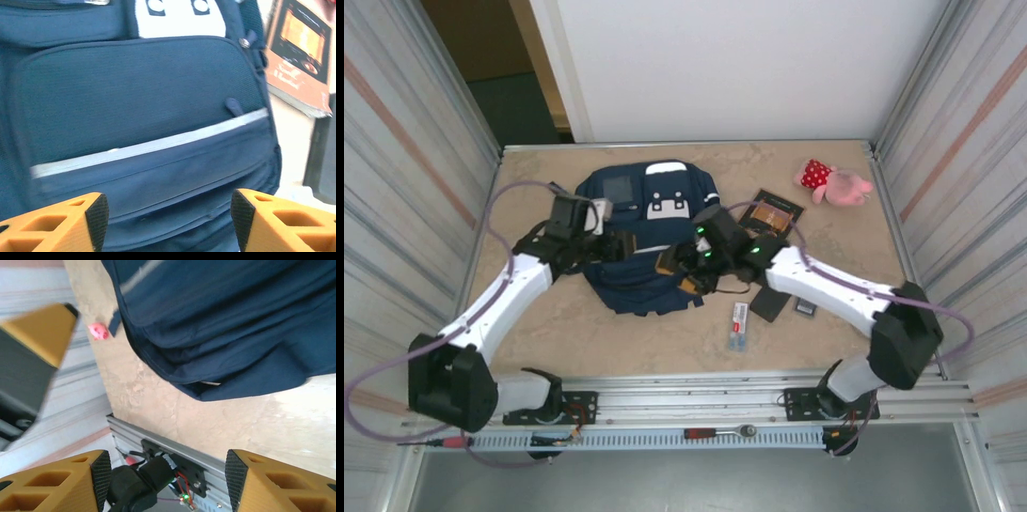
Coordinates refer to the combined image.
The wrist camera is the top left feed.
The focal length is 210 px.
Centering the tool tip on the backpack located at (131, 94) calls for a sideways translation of 1.3 inches to the left.
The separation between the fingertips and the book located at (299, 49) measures 16.2 inches.
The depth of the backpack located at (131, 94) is 7.1 inches.
